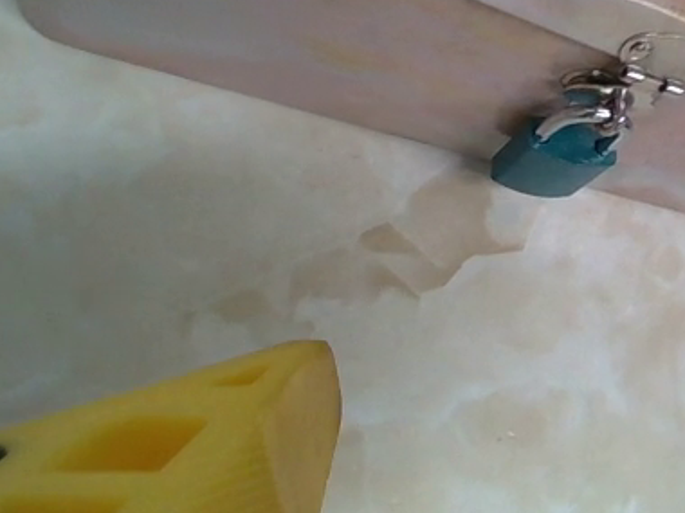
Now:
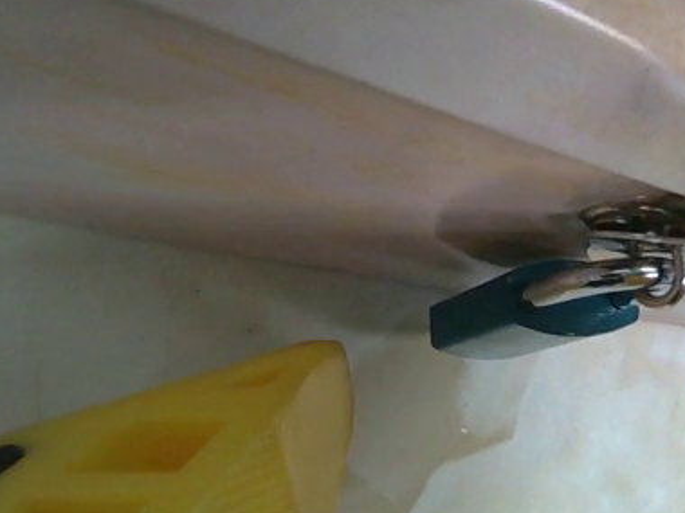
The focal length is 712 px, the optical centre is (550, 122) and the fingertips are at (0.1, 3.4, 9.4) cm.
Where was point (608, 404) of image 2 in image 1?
[594, 243]
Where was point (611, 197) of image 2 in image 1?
[574, 64]
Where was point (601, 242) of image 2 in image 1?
[574, 94]
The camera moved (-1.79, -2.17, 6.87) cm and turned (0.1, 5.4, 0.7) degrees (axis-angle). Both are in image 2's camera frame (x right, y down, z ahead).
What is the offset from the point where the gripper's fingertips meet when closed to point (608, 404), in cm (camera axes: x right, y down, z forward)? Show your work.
In image 1: (594, 243)
Lens distortion: small
Without the rotation = (594, 243) rotated by (-0.1, -5.4, -0.7) degrees = (528, 244)
Parallax in y = 244 - 404 = -160 px
Pixels from centre = 244 - 122 = 122 px
Depth = (focal length × move down - pixels from centre × move ahead) / parallax = (712 × (-2.17) - 122 × 6.87) / (-160) = (-1545.04 - 838.14) / (-160) = -2383.18 / (-160) = 14.9 cm
Right of the camera = (x - centre x) × depth / focal length = (608 - 550) × 14.9 / 712 = 1.2 cm
Down from the camera = (y - centre y) × depth / focal length = (404 - 122) × 14.9 / 712 = 5.9 cm
From the fingertips = (right, down, depth) - fingertips = (1.2, 5.9, 14.9) - (0.1, 3.4, 9.4) = (1.1, 2.5, 5.5) cm
Between the fingers? no
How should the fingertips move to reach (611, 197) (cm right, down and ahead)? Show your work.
In image 1: (574, 64)
Lens distortion: small
Without the rotation = (574, 64) rotated by (-0.1, -5.4, -0.7) degrees = (506, 65)
Parallax in y = 65 - 197 = -132 px
Pixels from centre = 65 - 122 = -57 px
Depth = (focal length × move down - pixels from centre × move ahead) / parallax = (712 × (-2.17) - (-57) × 6.87) / (-132) = (-1545.04 - (-391.59)) / (-132) = -1153.45 / (-132) = 8.7 cm
Right of the camera = (x - centre x) × depth / focal length = (611 - 550) × 8.7 / 712 = 0.7 cm
Down from the camera = (y - centre y) × depth / focal length = (197 - 122) × 8.7 / 712 = 0.9 cm
From the fingertips = (right, down, depth) - fingertips = (0.7, 0.9, 8.7) - (0.1, 3.4, 9.4) = (0.6, -2.5, -0.7) cm
Between the fingers? no
